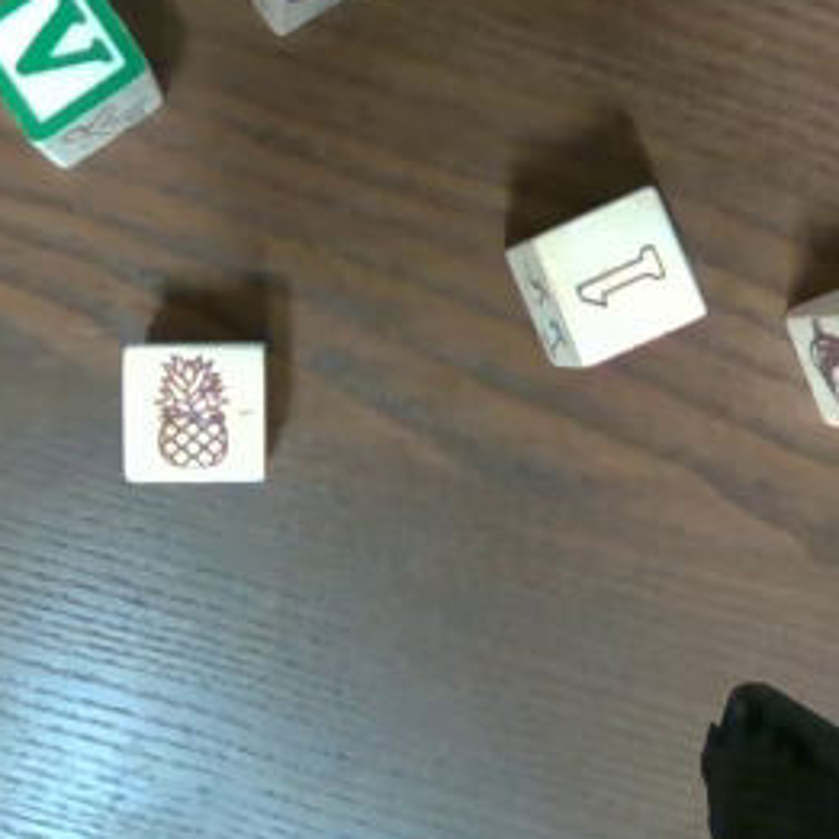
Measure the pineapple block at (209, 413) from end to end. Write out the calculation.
Physical size ≈ 3.0 cm
Edge pixels: (123, 413), (265, 413)
Size in pixels = 265 − 123 = 142 px
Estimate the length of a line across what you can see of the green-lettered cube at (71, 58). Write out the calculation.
Physical size ≈ 3.0 cm
Edge pixels: (4, 104), (121, 26)
Size in pixels = √((121 − 4)² + (104 − 26)²) = 141 px
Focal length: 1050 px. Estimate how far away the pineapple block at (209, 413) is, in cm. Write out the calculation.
Distance from the camera = focal length × physical size / size in pixels = 1050 × 3.0 / 142 = 22.2 cm
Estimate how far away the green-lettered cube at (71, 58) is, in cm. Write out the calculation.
Distance from the camera = focal length × physical size / size in pixels = 1050 × 3.0 / 141 = 22.3 cm
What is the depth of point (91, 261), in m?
0.254
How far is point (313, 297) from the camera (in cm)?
25.4
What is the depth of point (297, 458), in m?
0.255
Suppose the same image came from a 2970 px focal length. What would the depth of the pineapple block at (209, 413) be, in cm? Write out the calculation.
Distance from the camera = focal length × physical size / size in pixels = 2970 × 3.0 / 142 = 62.7 cm
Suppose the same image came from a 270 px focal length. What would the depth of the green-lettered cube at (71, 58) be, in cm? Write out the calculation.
Distance from the camera = focal length × physical size / size in pixels = 270 × 3.0 / 141 = 5.7 cm
